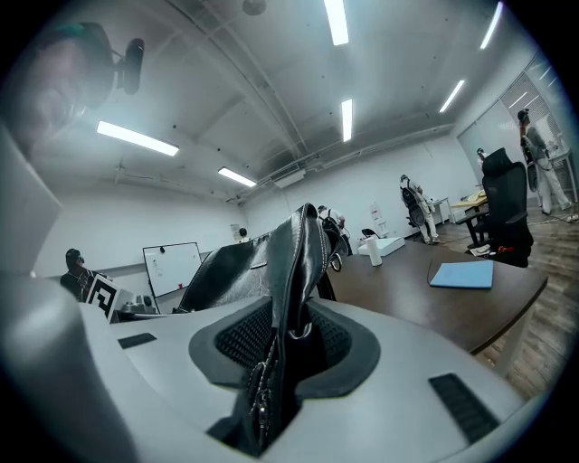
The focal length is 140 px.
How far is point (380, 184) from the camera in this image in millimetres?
3325

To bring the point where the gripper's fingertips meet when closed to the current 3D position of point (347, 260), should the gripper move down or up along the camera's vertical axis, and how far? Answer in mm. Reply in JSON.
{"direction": "down", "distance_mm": 227}

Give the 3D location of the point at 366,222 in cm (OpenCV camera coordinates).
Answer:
(215.1, -18.9, 347.8)

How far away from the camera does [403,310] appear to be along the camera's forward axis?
292 millimetres

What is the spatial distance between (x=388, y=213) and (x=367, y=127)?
2.586 metres

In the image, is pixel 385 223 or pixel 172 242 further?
pixel 385 223

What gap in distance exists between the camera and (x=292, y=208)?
4.335m

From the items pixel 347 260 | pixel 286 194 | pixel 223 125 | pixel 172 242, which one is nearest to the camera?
pixel 347 260

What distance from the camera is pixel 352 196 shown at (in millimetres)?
3633

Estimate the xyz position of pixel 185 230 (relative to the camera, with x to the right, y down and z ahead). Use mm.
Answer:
(-2432, 31, 2749)

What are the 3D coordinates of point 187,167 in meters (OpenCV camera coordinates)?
(-2.273, -1.373, 2.506)

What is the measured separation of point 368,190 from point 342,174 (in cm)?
89.5

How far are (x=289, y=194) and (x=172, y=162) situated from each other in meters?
3.293

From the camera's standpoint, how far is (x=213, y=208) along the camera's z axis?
12.448 ft

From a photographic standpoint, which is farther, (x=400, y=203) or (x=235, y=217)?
(x=235, y=217)

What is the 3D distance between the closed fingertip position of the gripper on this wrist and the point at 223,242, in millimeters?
4093

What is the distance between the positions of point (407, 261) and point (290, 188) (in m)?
4.089

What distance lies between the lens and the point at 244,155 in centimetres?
305.9

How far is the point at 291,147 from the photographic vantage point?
3.289 meters

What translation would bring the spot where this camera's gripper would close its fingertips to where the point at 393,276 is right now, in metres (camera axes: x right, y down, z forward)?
(0.489, 0.165, 0.413)

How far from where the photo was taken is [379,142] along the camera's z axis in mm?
2961

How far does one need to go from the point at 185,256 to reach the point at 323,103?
173.79 inches

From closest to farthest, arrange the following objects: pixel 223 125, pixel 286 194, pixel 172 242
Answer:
pixel 223 125 < pixel 172 242 < pixel 286 194

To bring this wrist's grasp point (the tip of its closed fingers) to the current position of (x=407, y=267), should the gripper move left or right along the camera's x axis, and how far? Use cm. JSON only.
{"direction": "right", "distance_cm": 58.3}

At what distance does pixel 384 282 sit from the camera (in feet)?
1.666

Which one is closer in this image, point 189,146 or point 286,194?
point 189,146

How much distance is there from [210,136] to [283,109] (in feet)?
4.978
